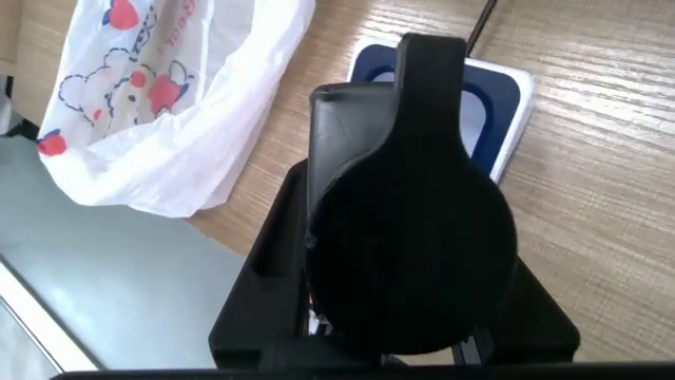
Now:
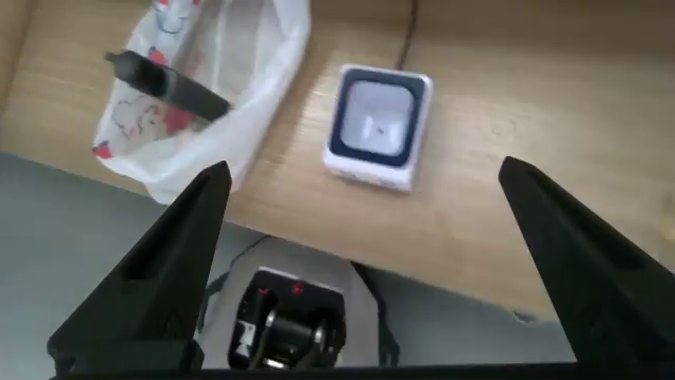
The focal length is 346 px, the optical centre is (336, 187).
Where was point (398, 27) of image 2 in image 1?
out of view
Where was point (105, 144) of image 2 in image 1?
[56, 133]
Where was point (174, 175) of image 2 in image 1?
[109, 197]
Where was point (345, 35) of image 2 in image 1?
out of view
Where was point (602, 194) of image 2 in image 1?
out of view
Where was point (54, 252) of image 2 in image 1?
hidden
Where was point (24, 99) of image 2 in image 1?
[28, 56]
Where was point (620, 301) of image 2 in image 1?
on the gripper
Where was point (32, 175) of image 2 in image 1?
hidden
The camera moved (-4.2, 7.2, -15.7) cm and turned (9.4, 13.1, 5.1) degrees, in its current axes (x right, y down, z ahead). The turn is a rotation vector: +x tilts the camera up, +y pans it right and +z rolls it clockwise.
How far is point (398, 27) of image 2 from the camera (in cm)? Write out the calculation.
Same point in image 1: out of view, so can't triangulate
Estimated depth ≈ 40.7 cm
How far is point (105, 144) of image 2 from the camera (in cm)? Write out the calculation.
Same point in image 1: (56, 133)
Lens distortion: small
With the camera's turn undone = (56, 133) rotated by (-9.4, -13.1, -5.1) degrees = (-107, 219)
Shift in x = -107 − 105 = -212 px
Pixels from centre = -107 − 336 = -443 px
Depth = (focal length × move right − pixels from centre × move ahead) ÷ shift = (346 × (-4.2) − (-443) × (-15.7)) ÷ (-212) = (-1453.2 − 6955.1) ÷ (-212) = -8408.3 ÷ (-212) = 39.7 cm
